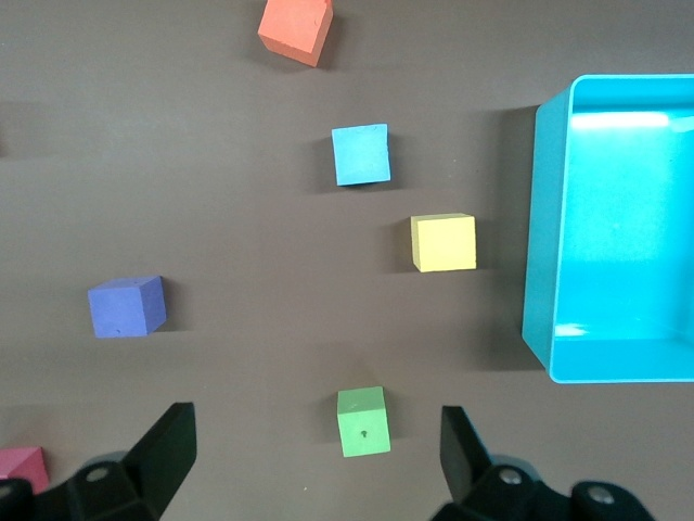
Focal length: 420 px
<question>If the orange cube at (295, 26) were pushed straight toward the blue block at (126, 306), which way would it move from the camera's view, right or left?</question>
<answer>left</answer>
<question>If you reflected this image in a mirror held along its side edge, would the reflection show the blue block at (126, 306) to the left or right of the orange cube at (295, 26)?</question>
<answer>right</answer>
